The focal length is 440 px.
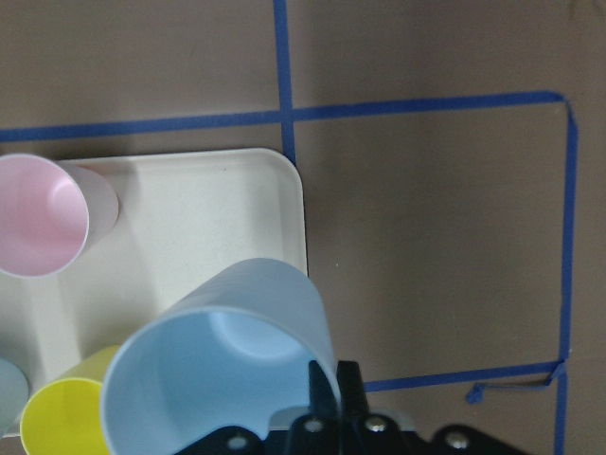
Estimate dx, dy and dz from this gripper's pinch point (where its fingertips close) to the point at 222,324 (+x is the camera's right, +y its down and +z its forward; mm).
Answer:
(-52, -12, 50)

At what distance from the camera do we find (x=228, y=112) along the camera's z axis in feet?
1.15

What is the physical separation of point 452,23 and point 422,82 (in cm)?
5.1

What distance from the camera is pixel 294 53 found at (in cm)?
34.5

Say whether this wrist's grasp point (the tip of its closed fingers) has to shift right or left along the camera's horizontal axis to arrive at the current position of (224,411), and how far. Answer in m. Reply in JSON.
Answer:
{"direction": "left", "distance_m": 0.046}

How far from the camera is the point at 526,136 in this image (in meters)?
0.37

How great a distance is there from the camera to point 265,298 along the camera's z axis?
15.3 centimetres

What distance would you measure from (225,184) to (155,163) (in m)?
0.06

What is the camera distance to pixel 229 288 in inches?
6.26

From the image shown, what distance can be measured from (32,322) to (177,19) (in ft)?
0.89

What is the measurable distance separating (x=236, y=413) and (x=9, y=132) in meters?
0.30

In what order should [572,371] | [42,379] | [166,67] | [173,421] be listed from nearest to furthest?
[173,421]
[166,67]
[42,379]
[572,371]

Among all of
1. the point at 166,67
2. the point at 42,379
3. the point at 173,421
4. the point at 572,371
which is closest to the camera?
the point at 173,421

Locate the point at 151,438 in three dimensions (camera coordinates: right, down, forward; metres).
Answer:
(-0.055, 0.074, 0.155)

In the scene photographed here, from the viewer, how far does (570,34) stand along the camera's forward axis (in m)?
0.36

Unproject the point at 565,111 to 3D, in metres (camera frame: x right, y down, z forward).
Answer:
(0.218, -0.099, 0.367)

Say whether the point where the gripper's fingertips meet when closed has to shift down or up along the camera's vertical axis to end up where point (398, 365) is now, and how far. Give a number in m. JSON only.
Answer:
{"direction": "down", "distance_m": 0.064}

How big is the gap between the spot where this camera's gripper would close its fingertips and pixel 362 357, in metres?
0.24

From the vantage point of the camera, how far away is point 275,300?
0.15 meters

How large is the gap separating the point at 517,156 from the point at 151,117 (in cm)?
30.3

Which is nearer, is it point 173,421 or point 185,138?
point 173,421

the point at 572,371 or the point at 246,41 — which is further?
the point at 572,371

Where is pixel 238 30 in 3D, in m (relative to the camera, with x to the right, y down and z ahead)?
(-0.052, -0.153, 0.339)

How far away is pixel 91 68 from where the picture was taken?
33.6 centimetres

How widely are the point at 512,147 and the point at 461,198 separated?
0.06m

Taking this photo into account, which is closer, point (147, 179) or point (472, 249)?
point (147, 179)

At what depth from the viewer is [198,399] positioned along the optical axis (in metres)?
0.18
